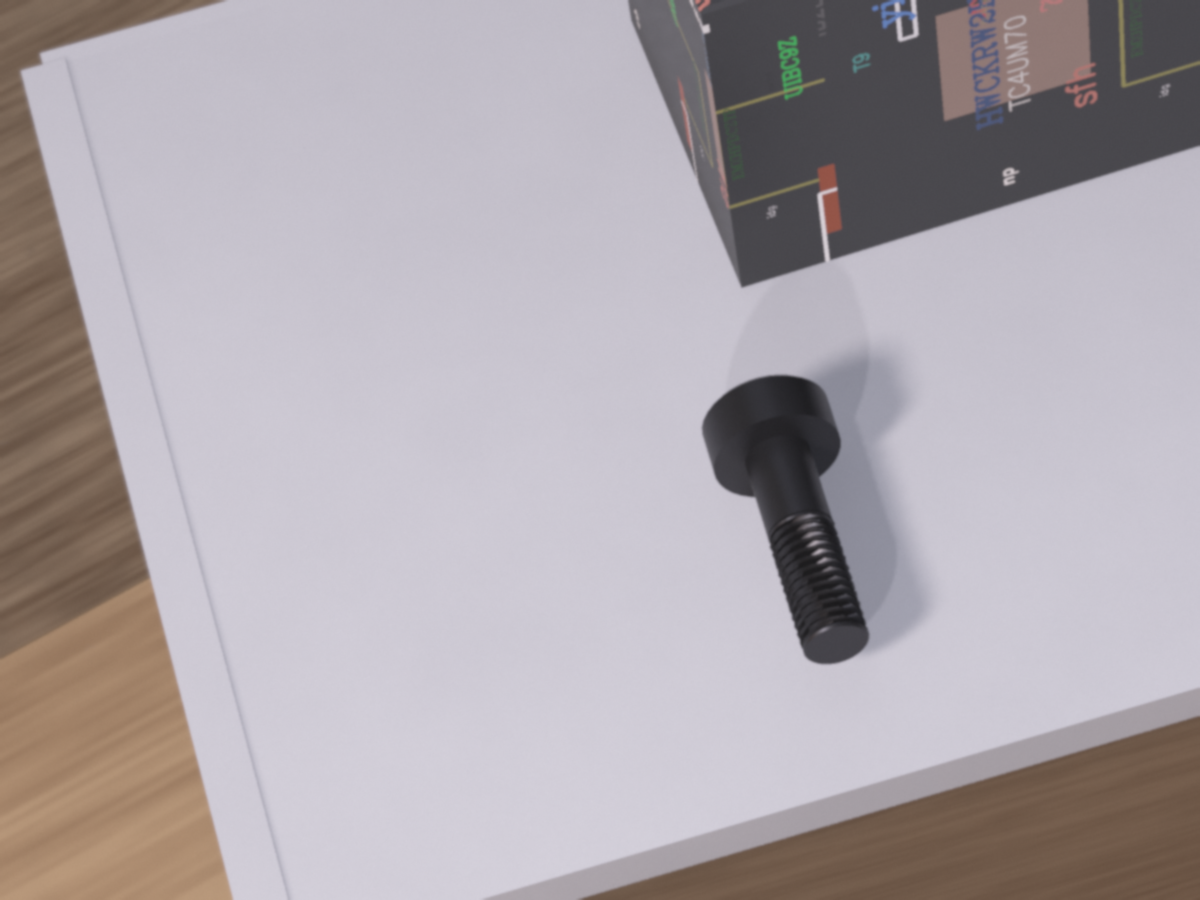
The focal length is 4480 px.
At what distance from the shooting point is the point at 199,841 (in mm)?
1149

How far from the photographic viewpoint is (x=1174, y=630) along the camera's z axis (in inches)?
29.86

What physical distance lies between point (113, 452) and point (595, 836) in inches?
63.95

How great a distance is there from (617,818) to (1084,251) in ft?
0.465

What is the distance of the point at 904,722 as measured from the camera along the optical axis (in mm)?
754

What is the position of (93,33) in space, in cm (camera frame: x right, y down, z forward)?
(-28.6, -23.5, 252.6)

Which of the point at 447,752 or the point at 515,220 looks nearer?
the point at 447,752

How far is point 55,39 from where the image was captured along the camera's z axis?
2527mm

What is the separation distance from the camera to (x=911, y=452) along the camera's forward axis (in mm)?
786

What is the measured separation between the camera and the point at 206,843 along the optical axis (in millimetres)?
1148

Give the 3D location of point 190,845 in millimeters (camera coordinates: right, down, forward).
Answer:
(-105, 101, 1148)

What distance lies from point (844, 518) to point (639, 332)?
57mm

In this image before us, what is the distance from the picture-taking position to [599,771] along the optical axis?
755 millimetres

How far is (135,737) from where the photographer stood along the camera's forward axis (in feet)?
3.838

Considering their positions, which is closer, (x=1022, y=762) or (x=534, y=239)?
(x=1022, y=762)

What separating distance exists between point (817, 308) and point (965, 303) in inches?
1.05

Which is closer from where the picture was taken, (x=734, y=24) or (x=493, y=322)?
(x=734, y=24)

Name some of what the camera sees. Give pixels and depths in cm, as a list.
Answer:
- bolt (782,471): 76.6 cm
